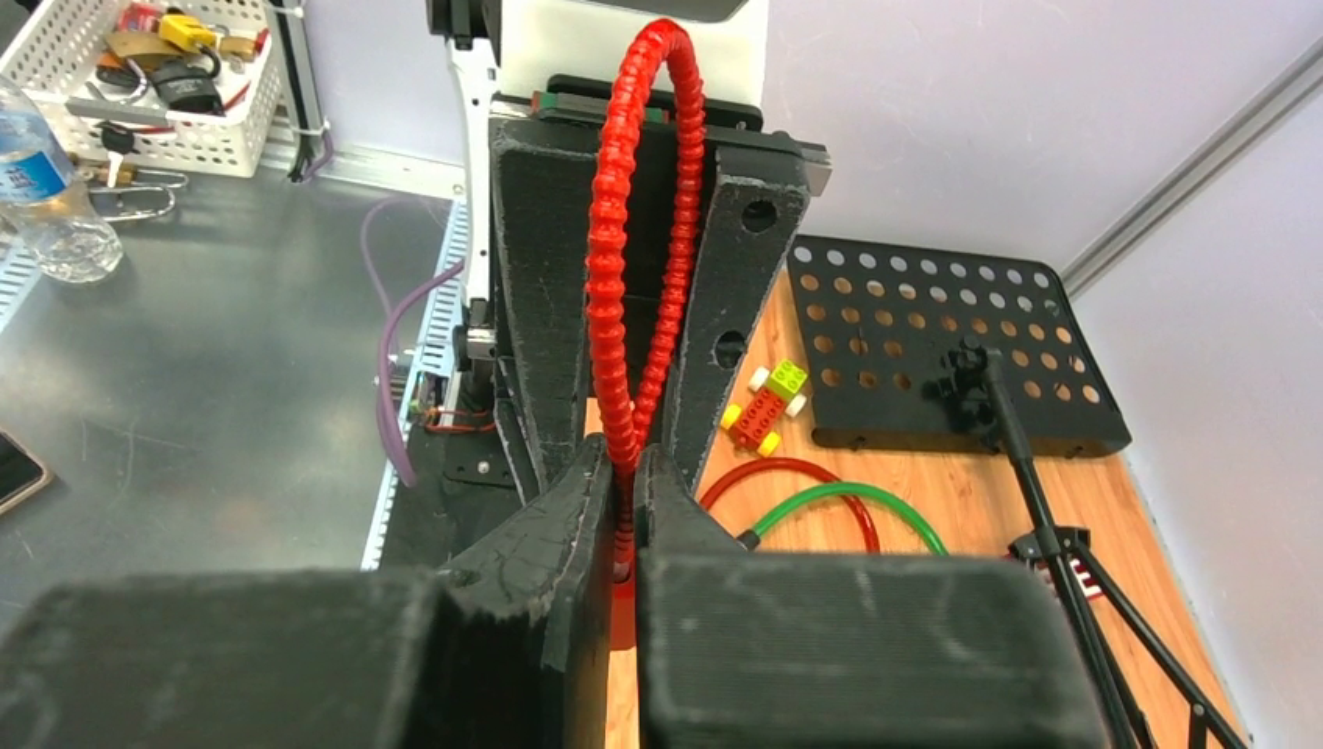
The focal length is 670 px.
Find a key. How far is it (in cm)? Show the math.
Location: (117, 136)
Edge pixels: (117, 125), (117, 181)
Size in the image = 181 − 125 = 56 px
Physical size ≈ 5.5 cm
Distance from the camera = focal length × physical size / size in the image = 670 × 5.5 / 56 = 65.8 cm
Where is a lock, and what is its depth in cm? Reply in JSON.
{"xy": [181, 81], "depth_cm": 75.8}
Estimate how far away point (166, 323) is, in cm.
62.0
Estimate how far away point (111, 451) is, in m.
0.547
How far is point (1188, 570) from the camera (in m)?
0.744
